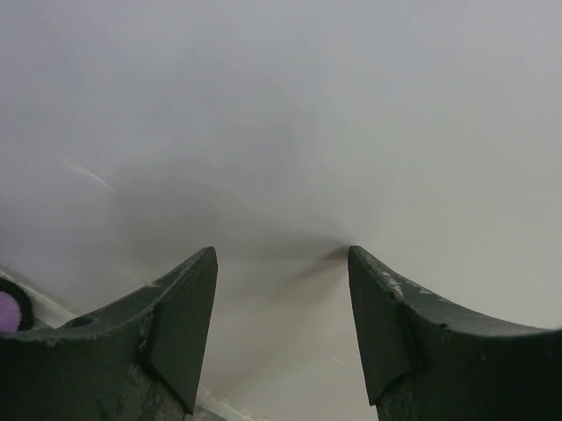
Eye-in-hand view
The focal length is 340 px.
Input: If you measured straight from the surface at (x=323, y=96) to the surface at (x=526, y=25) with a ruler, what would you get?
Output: ~5.8 centimetres
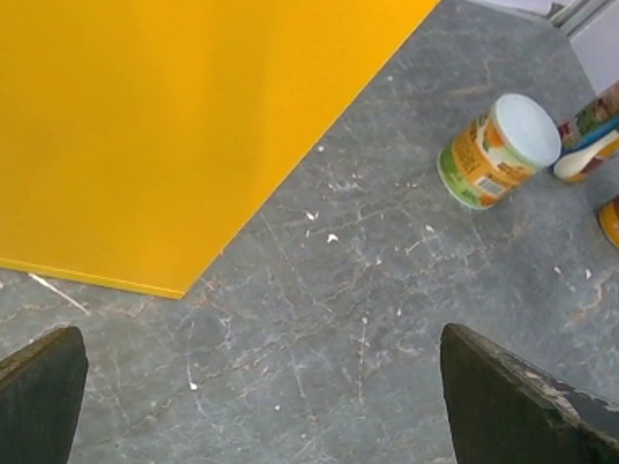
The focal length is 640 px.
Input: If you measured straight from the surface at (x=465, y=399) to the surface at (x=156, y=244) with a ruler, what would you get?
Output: ~25.7 centimetres
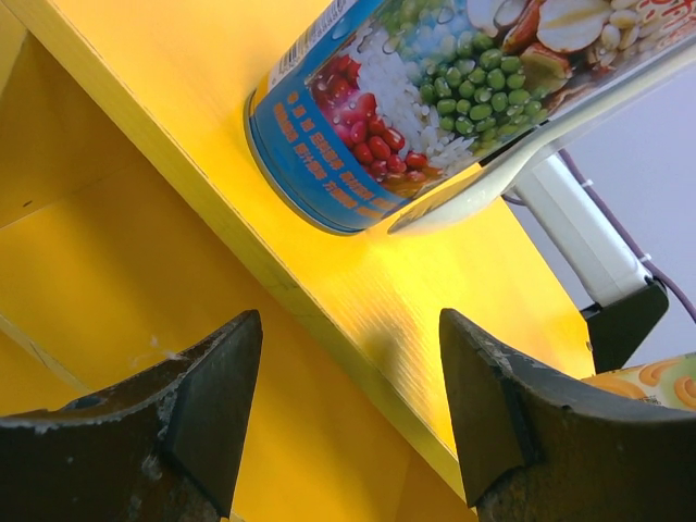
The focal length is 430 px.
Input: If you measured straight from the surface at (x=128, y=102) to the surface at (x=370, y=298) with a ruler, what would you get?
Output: ~9.5 centimetres
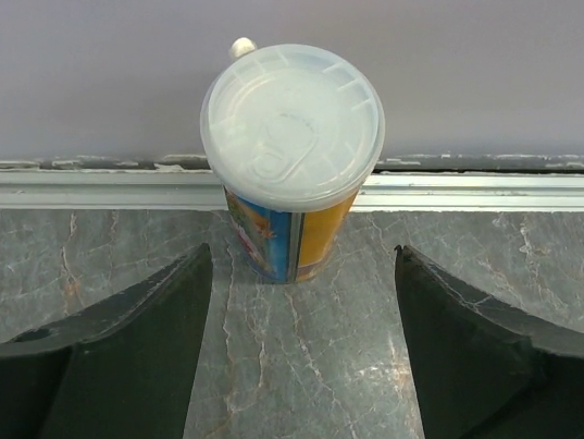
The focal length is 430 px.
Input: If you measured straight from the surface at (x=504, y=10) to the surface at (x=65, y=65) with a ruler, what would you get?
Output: ~24.1 centimetres
